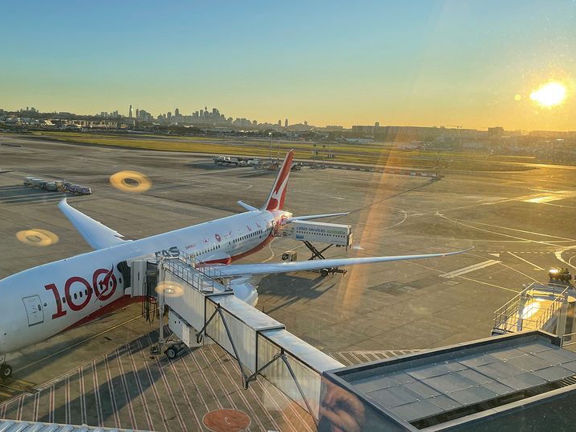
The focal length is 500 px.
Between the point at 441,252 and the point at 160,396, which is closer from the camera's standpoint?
the point at 160,396

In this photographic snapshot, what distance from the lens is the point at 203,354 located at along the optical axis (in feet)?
85.2

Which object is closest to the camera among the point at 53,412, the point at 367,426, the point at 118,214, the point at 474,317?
the point at 367,426

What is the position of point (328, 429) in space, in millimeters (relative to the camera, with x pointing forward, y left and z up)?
(10521, -842, -4464)

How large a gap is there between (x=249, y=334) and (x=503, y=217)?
65.7 meters

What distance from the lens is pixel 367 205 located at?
7995 centimetres

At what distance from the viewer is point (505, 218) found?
7267 cm

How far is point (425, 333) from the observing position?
2998 centimetres

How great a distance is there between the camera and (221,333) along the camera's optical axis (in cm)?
1850

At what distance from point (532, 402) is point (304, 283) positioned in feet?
96.7

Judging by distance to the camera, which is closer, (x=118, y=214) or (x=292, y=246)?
(x=292, y=246)

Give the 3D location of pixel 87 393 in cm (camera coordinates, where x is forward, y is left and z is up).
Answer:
(2146, 871, -770)

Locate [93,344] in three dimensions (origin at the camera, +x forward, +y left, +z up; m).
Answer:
(26.10, 10.29, -6.78)

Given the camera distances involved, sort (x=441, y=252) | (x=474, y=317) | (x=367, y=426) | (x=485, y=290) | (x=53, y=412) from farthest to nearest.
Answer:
(x=441, y=252) → (x=485, y=290) → (x=474, y=317) → (x=53, y=412) → (x=367, y=426)

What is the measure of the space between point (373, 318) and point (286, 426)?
13.1 m

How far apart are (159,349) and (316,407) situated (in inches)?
567

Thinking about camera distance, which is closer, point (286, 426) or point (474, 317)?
point (286, 426)

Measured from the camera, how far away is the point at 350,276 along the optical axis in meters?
41.6

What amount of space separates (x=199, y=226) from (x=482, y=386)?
26.3 metres

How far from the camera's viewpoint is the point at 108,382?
22.4 metres

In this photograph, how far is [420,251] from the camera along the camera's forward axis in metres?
50.0

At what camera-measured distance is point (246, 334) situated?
53.8 feet

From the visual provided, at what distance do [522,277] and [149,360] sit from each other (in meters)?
32.2
